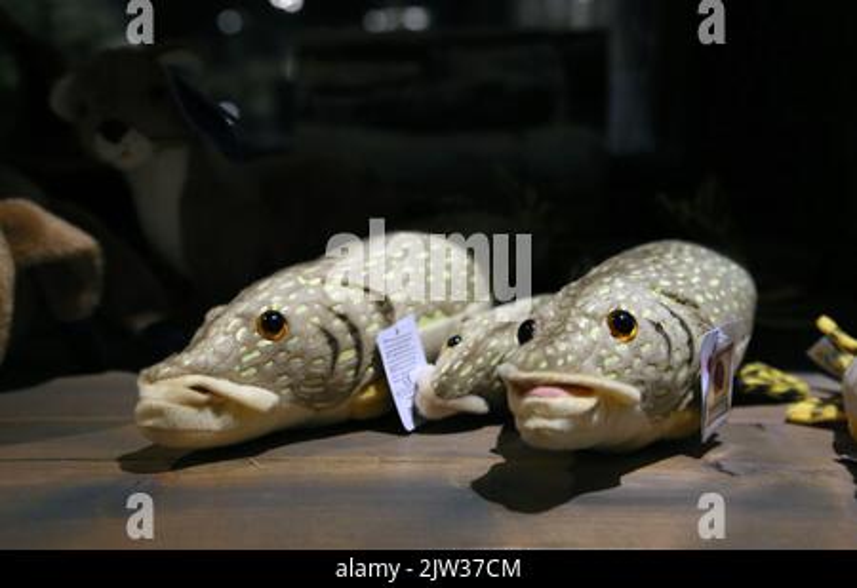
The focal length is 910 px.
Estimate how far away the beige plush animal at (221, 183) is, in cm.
106.3
